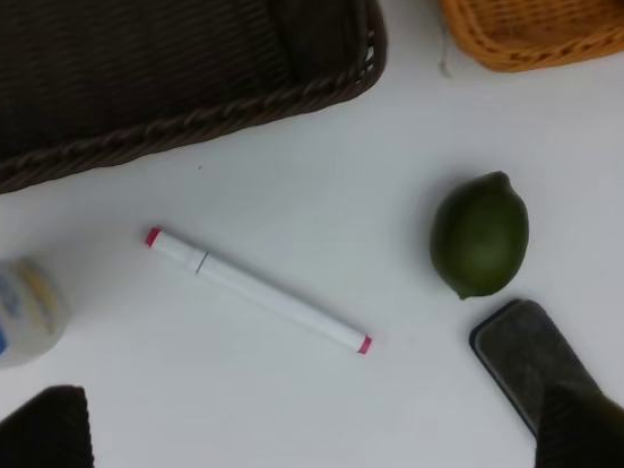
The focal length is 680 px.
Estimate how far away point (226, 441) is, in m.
0.430
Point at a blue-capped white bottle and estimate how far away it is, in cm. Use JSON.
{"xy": [0, 312], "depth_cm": 29.8}
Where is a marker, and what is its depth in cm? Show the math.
Location: (200, 261)
Opposite edges: (148, 236), (369, 346)
Span in the image = √((369 − 148)² + (346 − 236)²) = 247 px
Actual span ≈ 15.6 cm
Distance = focal length × actual span / span in the image = 680 × 15.6 / 247 = 42.9 cm
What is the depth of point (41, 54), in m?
0.428
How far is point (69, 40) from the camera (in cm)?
43.0
